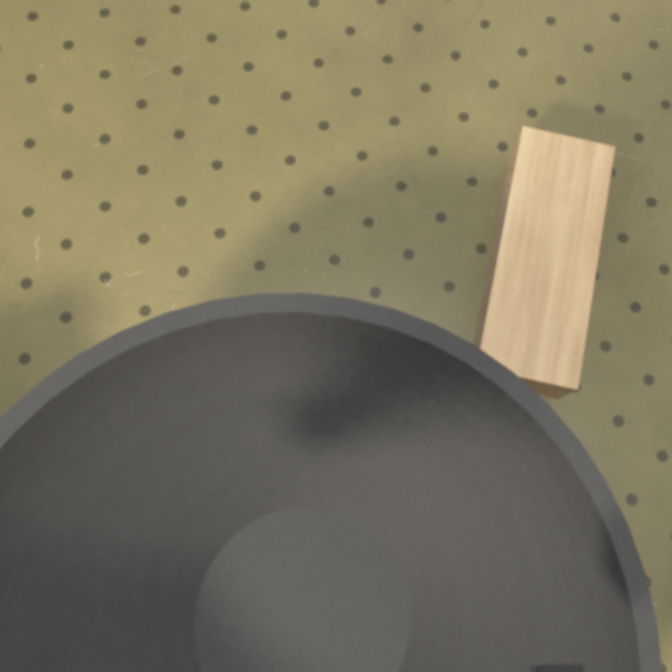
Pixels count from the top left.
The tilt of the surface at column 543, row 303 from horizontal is 0°.
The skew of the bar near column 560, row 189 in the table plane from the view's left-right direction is 77°.
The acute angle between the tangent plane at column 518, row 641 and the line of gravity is 41°.
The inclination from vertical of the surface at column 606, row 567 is 15°.
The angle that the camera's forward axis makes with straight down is 13°.
